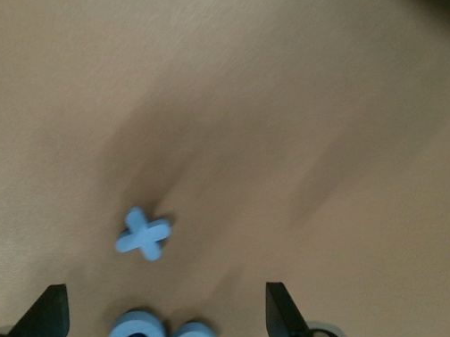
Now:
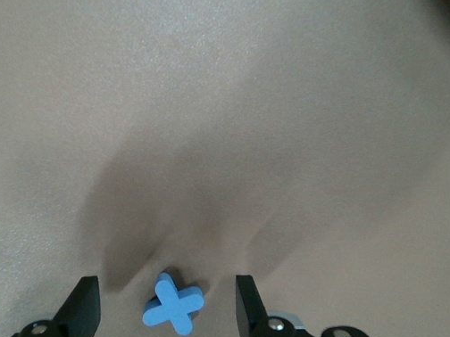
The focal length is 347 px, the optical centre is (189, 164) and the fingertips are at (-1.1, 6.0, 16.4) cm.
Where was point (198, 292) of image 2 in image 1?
[165, 223]
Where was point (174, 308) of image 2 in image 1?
[143, 237]
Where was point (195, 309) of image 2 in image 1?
[161, 238]
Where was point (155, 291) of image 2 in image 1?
[126, 221]
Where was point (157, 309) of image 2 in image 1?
[128, 238]
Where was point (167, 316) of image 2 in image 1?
[137, 244]
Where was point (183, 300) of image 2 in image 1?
[151, 229]
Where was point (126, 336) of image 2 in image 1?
[102, 262]
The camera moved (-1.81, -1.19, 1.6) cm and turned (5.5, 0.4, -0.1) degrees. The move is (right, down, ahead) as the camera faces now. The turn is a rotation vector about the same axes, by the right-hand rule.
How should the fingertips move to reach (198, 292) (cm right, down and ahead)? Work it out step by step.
Same point in image 1: (165, 223)
Lens distortion: small
Corrected for the turn = (165, 223) rotated by (-5.5, -0.4, 0.1) degrees = (162, 258)
Parallax in x = 162 - 198 = -36 px
Pixels from centre = 162 - 189 = -27 px
Depth = (focal length * move right - pixels from centre * move ahead) / parallax = (347 * (-1.81) - (-27) * 1.6) / (-36) = (-628.07 - (-43.2)) / (-36) = -584.87 / (-36) = 16.2 cm
Right of the camera = (x - centre x) * depth / focal length = (198 - 189) * 16.2 / 347 = 0.4 cm
Down from the camera = (y - centre y) * depth / focal length = (292 - 164) * 16.2 / 347 = 6.0 cm
From the fingertips = (right, down, depth) - fingertips = (0.4, 6.0, 16.2) - (-1.1, 6.0, 16.4) = (1.5, 0.0, -0.2) cm
Between the fingers? yes
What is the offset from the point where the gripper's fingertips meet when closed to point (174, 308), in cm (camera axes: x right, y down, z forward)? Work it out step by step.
Same point in image 1: (143, 237)
Lens distortion: small
Corrected for the turn = (143, 237) rotated by (-5.5, -0.4, 0.1) degrees = (139, 273)
Parallax in x = 139 - 174 = -35 px
Pixels from centre = 139 - 189 = -50 px
Depth = (focal length * move right - pixels from centre * move ahead) / parallax = (347 * (-1.81) - (-50) * 1.6) / (-35) = (-628.07 - (-80)) / (-35) = -548.07 / (-35) = 15.7 cm
Right of the camera = (x - centre x) * depth / focal length = (174 - 189) * 15.7 / 347 = -0.7 cm
Down from the camera = (y - centre y) * depth / focal length = (308 - 164) * 15.7 / 347 = 6.5 cm
From the fingertips = (right, down, depth) - fingertips = (-0.7, 6.5, 15.7) - (-1.1, 6.0, 16.4) = (0.4, 0.5, -0.7) cm
Between the fingers? yes
